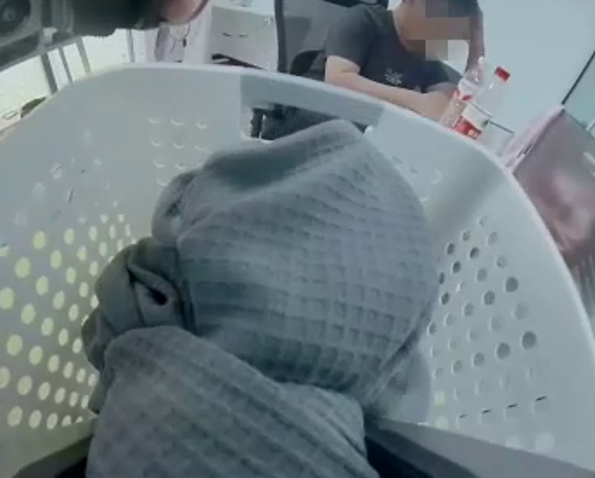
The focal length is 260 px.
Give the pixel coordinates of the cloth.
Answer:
(267, 293)

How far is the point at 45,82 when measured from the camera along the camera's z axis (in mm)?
1495

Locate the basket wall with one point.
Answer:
(18,258)

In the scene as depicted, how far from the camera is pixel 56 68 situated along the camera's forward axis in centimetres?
144.0

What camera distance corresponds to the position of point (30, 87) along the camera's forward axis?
1.343 m

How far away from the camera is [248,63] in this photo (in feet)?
9.255
